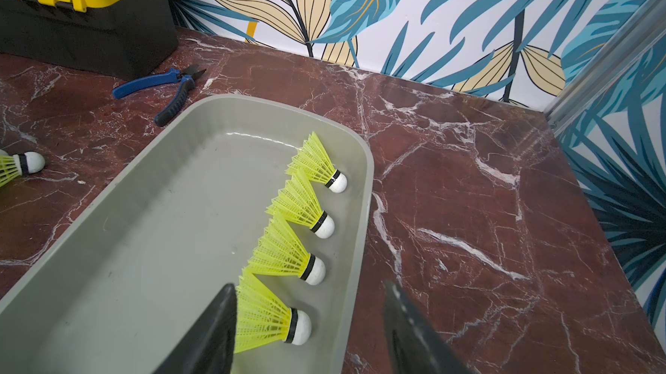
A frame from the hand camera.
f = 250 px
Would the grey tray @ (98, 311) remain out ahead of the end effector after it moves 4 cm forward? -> yes
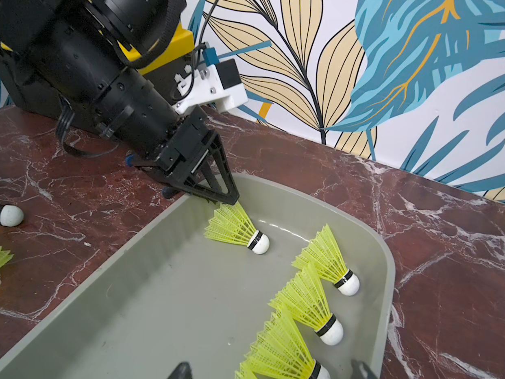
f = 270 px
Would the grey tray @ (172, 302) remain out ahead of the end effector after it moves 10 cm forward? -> yes
